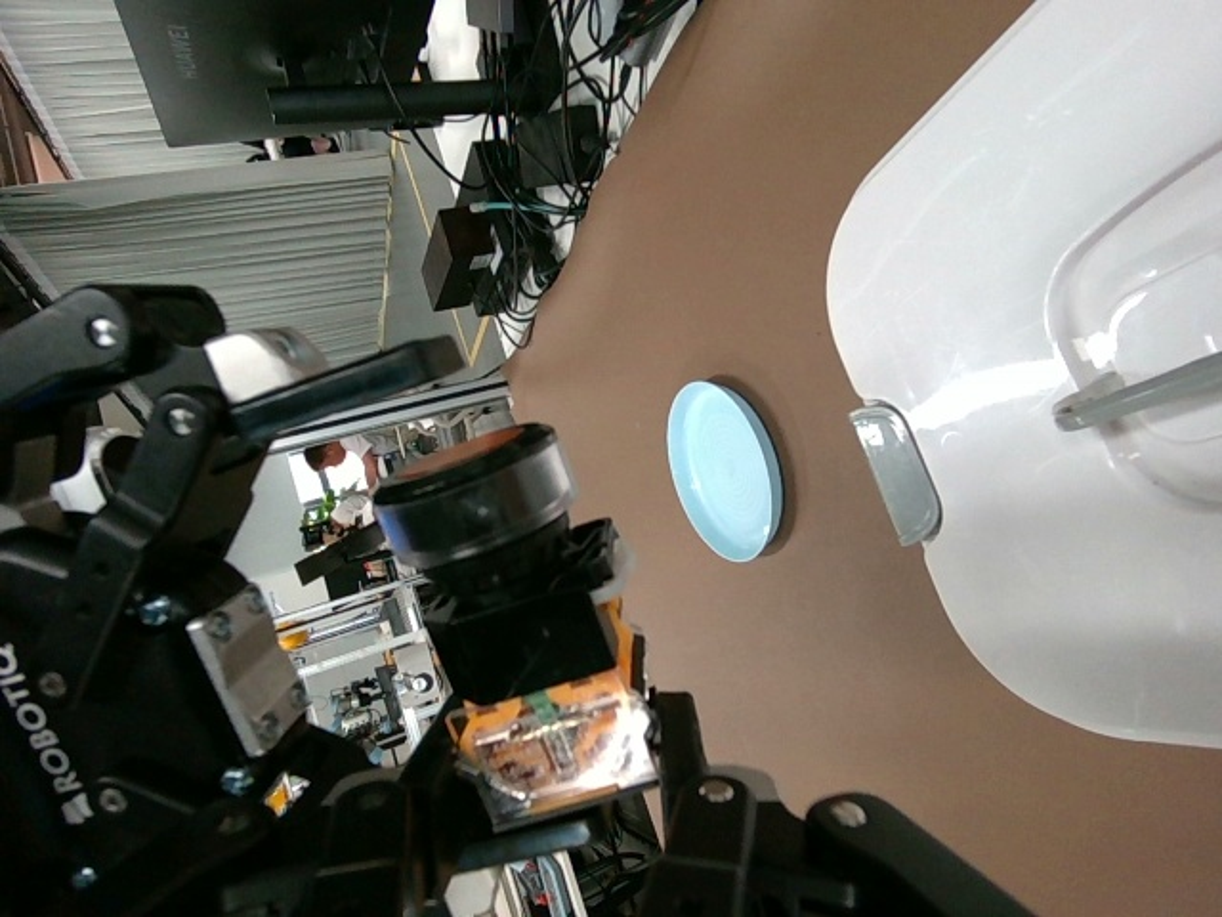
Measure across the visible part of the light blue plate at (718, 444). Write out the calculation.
True span ≈ 18.0 cm
Opposite edges: (697, 383), (755, 557)
Span in the image = √((755 - 697)² + (557 - 383)²) = 183 px
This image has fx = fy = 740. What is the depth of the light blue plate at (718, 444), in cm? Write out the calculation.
Distance from the camera = focal length · true span / span in the image = 740 · 18.0 / 183 = 72.8 cm
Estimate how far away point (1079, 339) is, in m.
0.240
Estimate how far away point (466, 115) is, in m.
0.965
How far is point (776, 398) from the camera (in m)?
0.650
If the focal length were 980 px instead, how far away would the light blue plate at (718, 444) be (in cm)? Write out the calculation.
Distance from the camera = focal length · true span / span in the image = 980 · 18.0 / 183 = 96.4 cm
